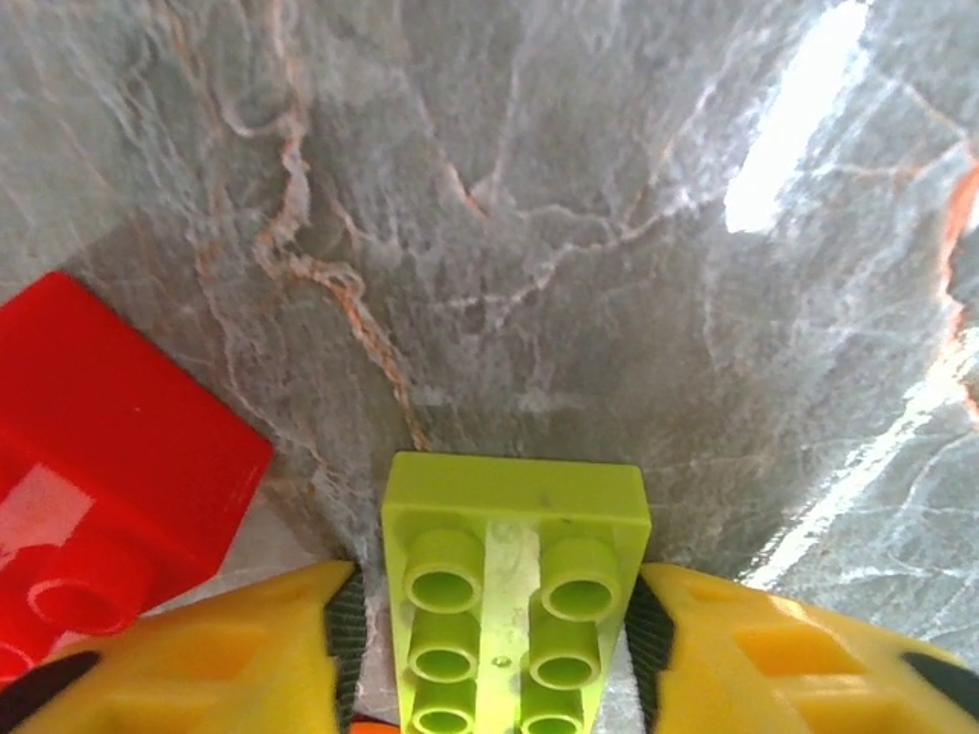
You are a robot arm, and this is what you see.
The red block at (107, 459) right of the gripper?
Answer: No
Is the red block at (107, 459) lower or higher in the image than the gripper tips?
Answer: Higher
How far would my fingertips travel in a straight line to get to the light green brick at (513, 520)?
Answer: 2.8 cm
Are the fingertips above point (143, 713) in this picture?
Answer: Yes
